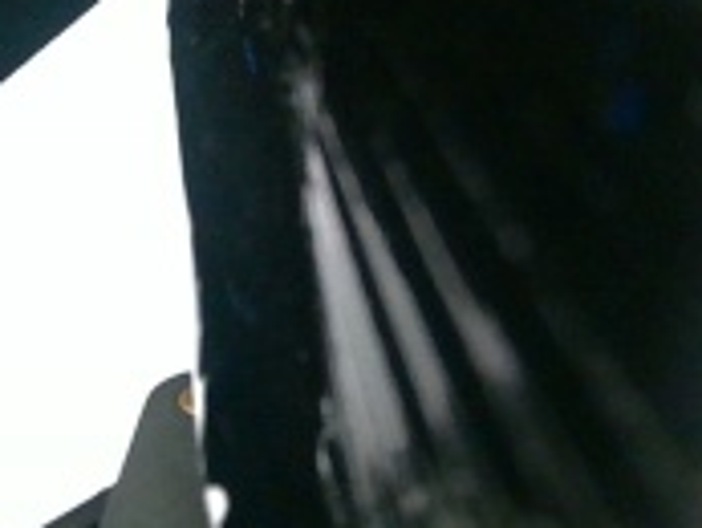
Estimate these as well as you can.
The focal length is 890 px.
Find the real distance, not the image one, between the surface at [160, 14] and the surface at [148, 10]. 0.6 in.
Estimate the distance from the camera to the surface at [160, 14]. 23.3 in.
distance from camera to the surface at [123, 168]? 19.0 in.
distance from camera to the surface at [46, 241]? 18.1 in.
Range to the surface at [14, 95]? 22.6 in.
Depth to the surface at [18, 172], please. 20.1 in.
